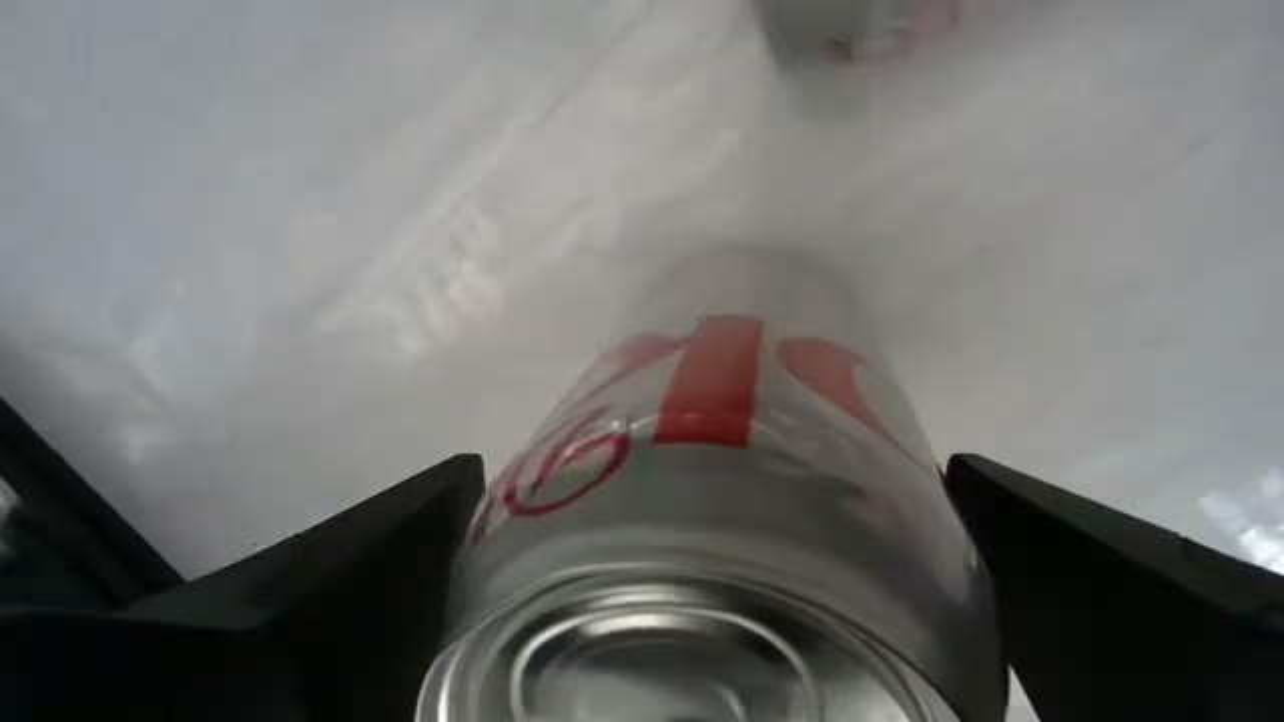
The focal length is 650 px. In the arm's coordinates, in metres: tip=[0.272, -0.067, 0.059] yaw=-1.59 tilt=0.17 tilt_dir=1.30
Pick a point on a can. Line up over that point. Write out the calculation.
Can: pixel (719, 570)
Where the gripper would land: (707, 480)
Gap right in the picture ≈ 0.004 m
Gap up in the picture ≈ 0.007 m (as if seen from straight overhead; perspective puts the point's pixel below the landing spot)
Picture right, in the arm's axes = (cos(yaw), sin(yaw)) = (cos(-1.59), sin(-1.59)) = (-0.019, -1.000)
Picture up, in the arm's axes = (-sin(yaw), cos(yaw)) = (1.000, -0.019)
Move = gap right × picture right + gap up × picture up = 0.004 × (-0.019, -1.000) + 0.007 × (1.000, -0.019) = (0.007, -0.004) m
Goal = tip + move = (0.272, -0.067) + (0.007, -0.004) = (0.279, -0.071) m
Length of the move = √(0.007² + (-0.004)²) = 0.008 m
Already lined up (within 0.02 m)? 0.008 < 0.02, so yes
